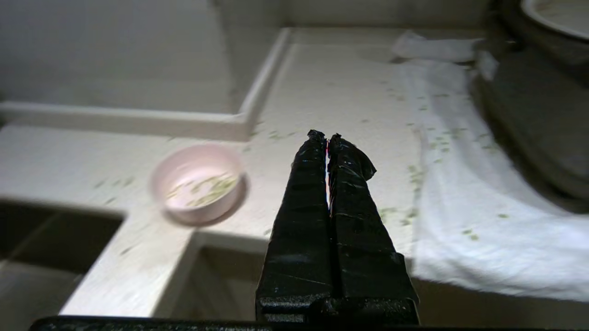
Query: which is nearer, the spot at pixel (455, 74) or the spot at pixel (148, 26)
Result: The spot at pixel (148, 26)
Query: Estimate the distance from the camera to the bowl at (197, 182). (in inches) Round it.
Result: 17 inches
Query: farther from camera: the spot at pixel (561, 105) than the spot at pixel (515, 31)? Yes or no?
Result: No
